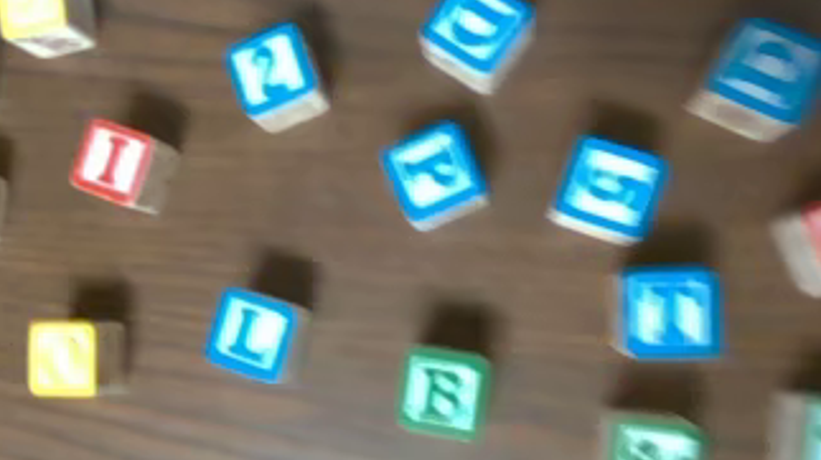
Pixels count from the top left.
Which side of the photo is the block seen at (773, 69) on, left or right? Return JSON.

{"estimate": "right"}

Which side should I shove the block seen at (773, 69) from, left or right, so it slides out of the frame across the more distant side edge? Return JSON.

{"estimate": "right"}

